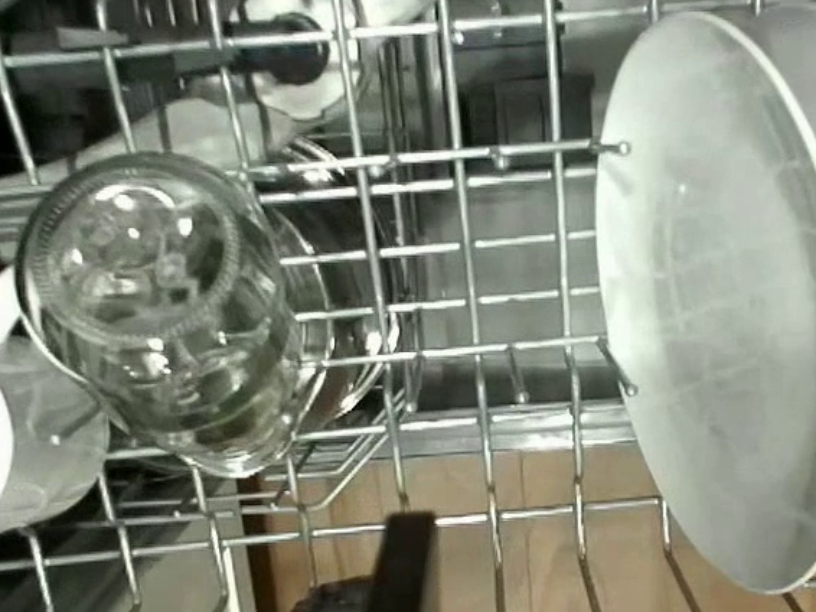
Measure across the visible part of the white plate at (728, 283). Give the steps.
Physical size ≈ 19.0 cm
Opposite edges: (688, 14), (774, 590)
Apparent size = √((774 − 688)² + (590 − 14)²) = 582 px
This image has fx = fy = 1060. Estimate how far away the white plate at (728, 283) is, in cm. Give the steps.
Depth = focal length × physical size / apparent size = 1060 × 19.0 / 582 = 34.6 cm
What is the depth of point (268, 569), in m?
1.115
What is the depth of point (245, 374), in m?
0.350
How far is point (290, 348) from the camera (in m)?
0.370
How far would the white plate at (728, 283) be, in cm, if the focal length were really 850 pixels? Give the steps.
Depth = focal length × physical size / apparent size = 850 × 19.0 / 582 = 27.7 cm
